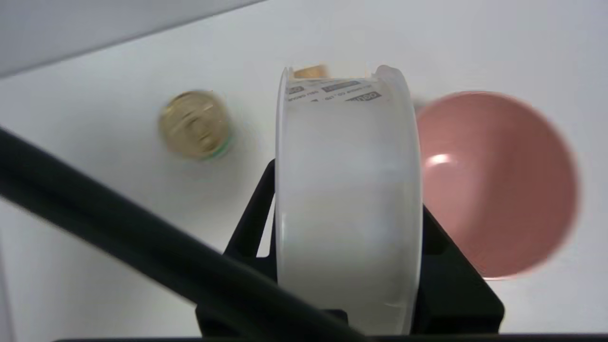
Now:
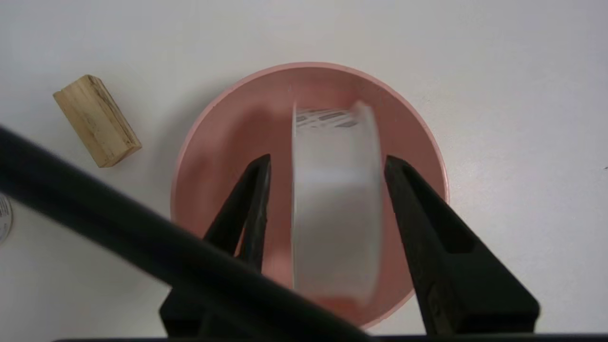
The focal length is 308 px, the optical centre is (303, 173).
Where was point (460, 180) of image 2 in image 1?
hidden
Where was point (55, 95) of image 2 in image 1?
[292, 71]
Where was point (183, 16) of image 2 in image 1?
[386, 46]
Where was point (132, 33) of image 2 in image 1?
[349, 47]
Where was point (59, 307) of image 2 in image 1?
[235, 217]
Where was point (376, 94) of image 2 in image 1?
[536, 127]
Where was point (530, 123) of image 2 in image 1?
out of view
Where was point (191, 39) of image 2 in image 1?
[387, 62]
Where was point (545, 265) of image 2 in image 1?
out of view
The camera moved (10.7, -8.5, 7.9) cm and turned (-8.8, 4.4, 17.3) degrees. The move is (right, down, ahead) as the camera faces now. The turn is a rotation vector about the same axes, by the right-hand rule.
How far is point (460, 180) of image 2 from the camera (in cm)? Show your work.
In image 1: hidden, so can't triangulate
Estimated depth ≈ 24.0 cm
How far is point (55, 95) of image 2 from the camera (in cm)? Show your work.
In image 1: (292, 71)
Lens distortion: small
Without the rotation = (292, 71) rotated by (8.8, -4.4, -17.3) degrees = (227, 27)
Disparity in x = 227 − 55 = 172 px
Pixels from centre = 227 − 303 = -76 px
Depth = (focal length × move right − pixels from centre × move ahead) ÷ disparity = (308 × 10.7 − (-76) × 7.9) ÷ 172 = (3295.6 − (-600.4)) ÷ 172 = 3896 ÷ 172 = 22.7 cm
